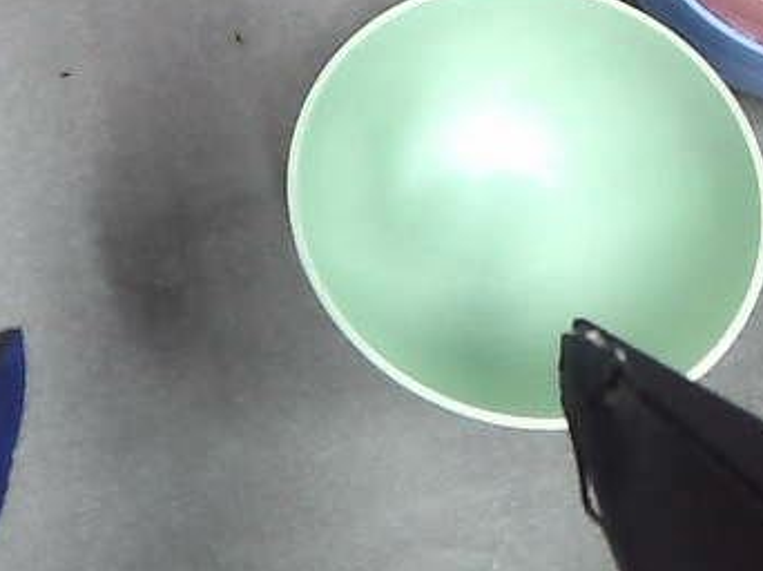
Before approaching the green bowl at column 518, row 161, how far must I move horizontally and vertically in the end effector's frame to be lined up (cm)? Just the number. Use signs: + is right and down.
8.6, 6.8
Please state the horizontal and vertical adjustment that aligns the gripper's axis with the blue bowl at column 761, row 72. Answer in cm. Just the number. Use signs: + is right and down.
16.0, 2.5
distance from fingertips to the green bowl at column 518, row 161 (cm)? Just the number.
27.2
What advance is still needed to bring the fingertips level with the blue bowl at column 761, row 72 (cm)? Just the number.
22.3
